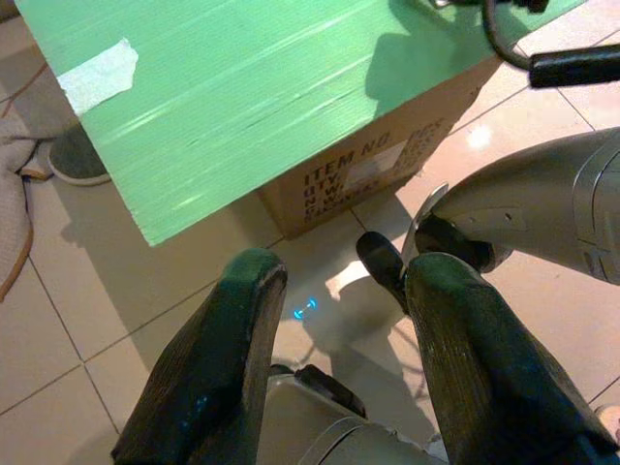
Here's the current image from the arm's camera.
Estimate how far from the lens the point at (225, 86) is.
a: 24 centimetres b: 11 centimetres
a

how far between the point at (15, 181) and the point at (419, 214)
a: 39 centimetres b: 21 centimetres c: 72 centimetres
c

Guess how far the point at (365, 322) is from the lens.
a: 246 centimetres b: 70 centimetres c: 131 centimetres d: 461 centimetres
b

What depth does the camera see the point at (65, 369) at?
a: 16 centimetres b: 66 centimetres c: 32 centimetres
b

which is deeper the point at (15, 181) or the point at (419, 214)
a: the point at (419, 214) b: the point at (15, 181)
b

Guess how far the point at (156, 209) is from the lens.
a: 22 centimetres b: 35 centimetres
a

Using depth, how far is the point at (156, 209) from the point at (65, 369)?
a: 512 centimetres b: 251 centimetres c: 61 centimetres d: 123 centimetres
c

